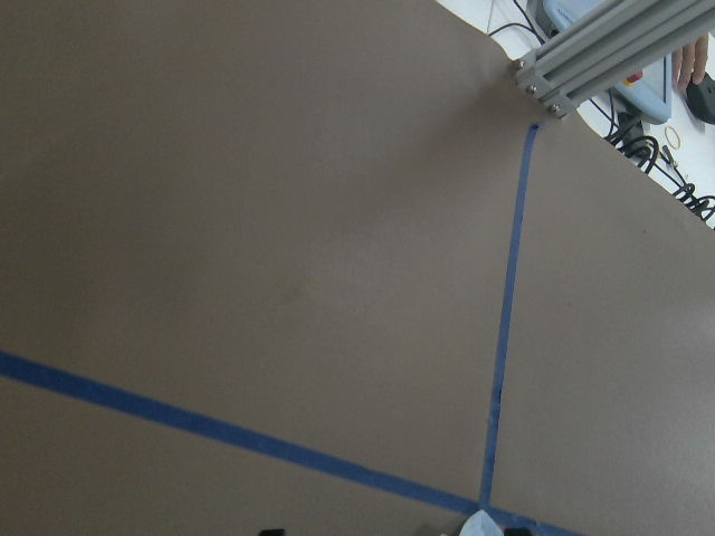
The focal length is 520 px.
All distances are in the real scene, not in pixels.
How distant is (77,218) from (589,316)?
0.409m

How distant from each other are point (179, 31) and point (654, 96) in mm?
781

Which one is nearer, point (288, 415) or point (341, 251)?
point (288, 415)

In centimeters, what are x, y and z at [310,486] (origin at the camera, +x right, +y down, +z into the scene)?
(-2.6, 11.9, 28.6)

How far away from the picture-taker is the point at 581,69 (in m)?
0.453

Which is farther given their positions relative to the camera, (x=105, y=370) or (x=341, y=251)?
(x=341, y=251)

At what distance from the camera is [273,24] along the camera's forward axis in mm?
357

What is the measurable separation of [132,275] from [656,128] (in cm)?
89.7

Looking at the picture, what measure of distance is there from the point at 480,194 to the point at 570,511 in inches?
9.95

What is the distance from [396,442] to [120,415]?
0.161m

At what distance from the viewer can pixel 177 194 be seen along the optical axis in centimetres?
29.0

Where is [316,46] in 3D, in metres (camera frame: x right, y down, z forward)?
(-0.030, -0.161, 0.373)

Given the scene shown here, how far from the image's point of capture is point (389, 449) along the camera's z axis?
0.319m

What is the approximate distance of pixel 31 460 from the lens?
8.87 inches

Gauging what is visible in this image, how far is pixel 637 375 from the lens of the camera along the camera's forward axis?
0.482m

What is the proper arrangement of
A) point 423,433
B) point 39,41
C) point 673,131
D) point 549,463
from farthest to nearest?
point 673,131 > point 549,463 > point 423,433 > point 39,41

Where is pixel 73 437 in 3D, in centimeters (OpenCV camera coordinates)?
(-12.9, 7.6, 23.5)

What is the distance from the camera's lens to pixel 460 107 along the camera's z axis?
0.442m

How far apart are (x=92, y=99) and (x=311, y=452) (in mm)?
227

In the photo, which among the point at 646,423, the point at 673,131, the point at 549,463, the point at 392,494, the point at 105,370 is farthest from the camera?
the point at 673,131

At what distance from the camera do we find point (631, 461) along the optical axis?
1.454 feet

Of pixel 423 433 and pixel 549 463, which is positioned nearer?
pixel 423 433

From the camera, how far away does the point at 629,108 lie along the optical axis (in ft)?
2.682
